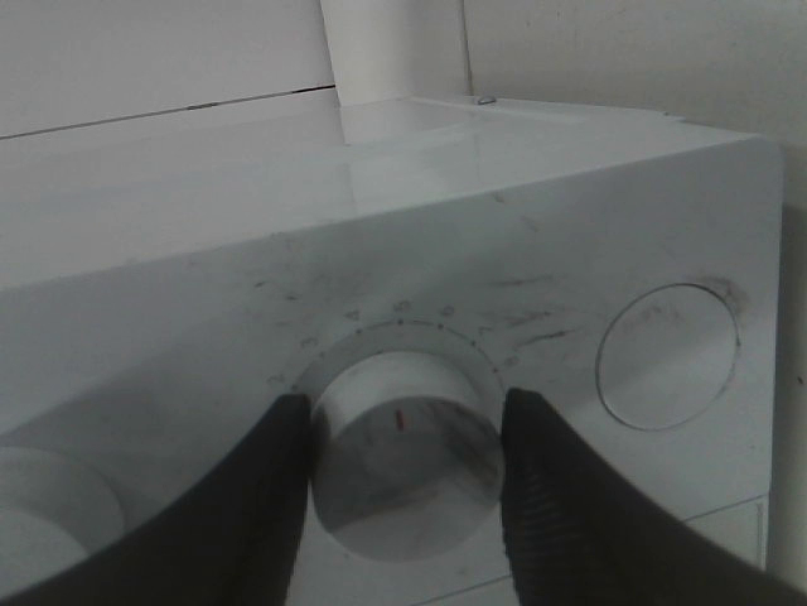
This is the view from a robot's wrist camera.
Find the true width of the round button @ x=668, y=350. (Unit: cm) Approximately 3.5 cm
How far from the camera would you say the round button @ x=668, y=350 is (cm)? Approximately 14.2 cm
